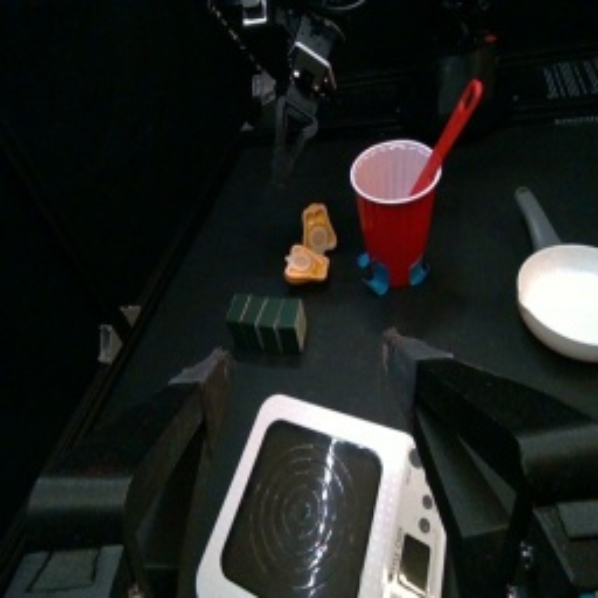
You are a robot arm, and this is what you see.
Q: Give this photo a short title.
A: Robot gripper over a toy kitchen setup
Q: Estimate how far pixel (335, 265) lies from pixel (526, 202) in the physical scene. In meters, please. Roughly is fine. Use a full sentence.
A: The real-world distance between pixel (526, 202) and pixel (335, 265) is approximately 0.24 m.
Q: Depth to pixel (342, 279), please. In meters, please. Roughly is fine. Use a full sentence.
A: The camera is separated from pixel (342, 279) by 0.46 m.
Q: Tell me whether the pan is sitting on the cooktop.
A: No, the pan is on the table off to the right.
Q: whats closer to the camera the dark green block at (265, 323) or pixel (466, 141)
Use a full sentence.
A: In the comparison between the dark green block at (265, 323) and pixel (466, 141), the closer to the camera is the dark green block at (265, 323).
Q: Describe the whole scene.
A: A dark gripper reaches over a black tabletop, with a white-framed cooktop between its jaws. Beyond it are a dark green block, two small orange items, and a red cup in a blue holder with a red utensil inside. A white pan with a grey handle sits at the right, and another robotic arm is visible in the dark background.
